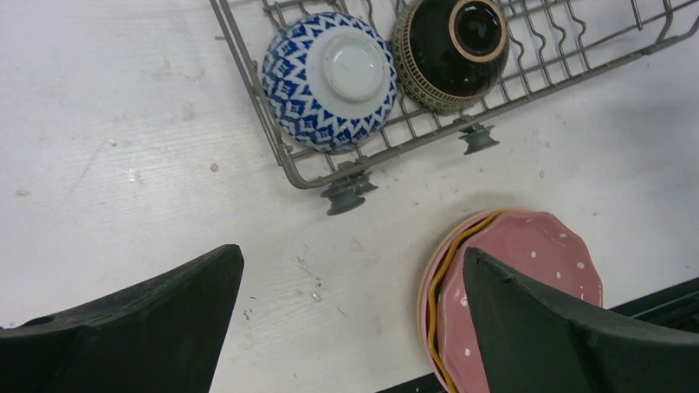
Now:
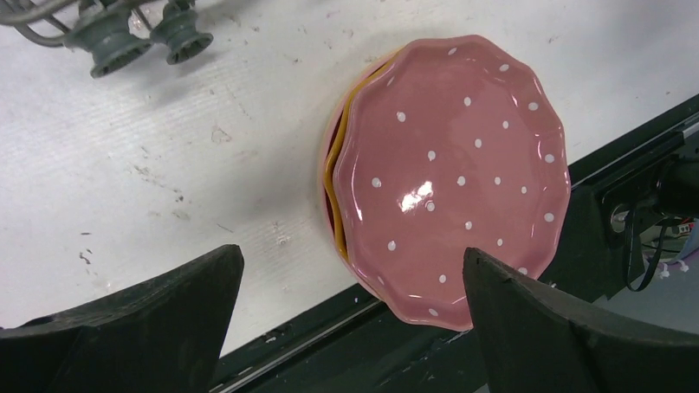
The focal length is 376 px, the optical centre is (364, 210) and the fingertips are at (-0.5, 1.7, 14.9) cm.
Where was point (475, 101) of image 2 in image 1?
[538, 255]
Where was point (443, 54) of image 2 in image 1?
[523, 222]
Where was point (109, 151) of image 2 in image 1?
[285, 244]
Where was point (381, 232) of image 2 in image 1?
[461, 340]
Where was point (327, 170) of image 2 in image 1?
[434, 286]
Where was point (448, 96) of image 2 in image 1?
[521, 249]
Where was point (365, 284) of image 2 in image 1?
[439, 375]
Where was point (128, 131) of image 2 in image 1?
[300, 233]
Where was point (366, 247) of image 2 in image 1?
[450, 348]
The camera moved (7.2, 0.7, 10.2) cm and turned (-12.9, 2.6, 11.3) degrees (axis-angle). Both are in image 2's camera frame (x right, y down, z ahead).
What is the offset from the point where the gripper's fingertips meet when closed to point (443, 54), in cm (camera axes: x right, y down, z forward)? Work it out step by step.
In image 1: (523, 222)
Lens distortion: small
Without the rotation = (523, 222) rotated by (12.9, -2.6, -11.3) degrees = (498, 107)
Shift in x = 498 − 443 = 55 px
Pixels from centre = 498 − 364 = 134 px
Depth = (focal length × move right − pixels from centre × move ahead) / shift = (376 × 7.2 − 134 × 10.2) / 55 = (2707.2 − 1366.8) / 55 = 1340.4 / 55 = 24.4 cm
Right of the camera = (x − centre x) × depth / focal length = (443 − 364) × 24.4 / 376 = 5.1 cm
Down from the camera = (y − centre y) × depth / focal length = (54 − 210) × 24.4 / 376 = -10.1 cm
From the fingertips = (right, down, depth) − fingertips = (5.1, -10.1, 24.4) − (-0.5, 1.7, 14.9) = (5.6, -11.8, 9.5) cm
Would the fingertips close on that exact spot? no
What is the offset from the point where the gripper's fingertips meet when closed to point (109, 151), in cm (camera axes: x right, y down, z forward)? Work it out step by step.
In image 1: (285, 244)
Lens distortion: small
Without the rotation = (285, 244) rotated by (12.9, -2.6, -11.3) degrees = (267, 176)
Shift in x = 267 − 109 = 158 px
Pixels from centre = 267 − 364 = -97 px
Depth = (focal length × move right − pixels from centre × move ahead) / shift = (376 × 7.2 − (-97) × 10.2) / 158 = (2707.2 − (-989.4)) / 158 = 3696.6 / 158 = 23.4 cm
Right of the camera ≈ -16.1 cm
Down from the camera ≈ -3.8 cm
From the fingertips = (right, down, depth) − fingertips = (-16.1, -3.8, 23.4) − (-0.5, 1.7, 14.9) = (-15.6, -5.5, 8.5) cm
Would the fingertips close on that exact spot? no
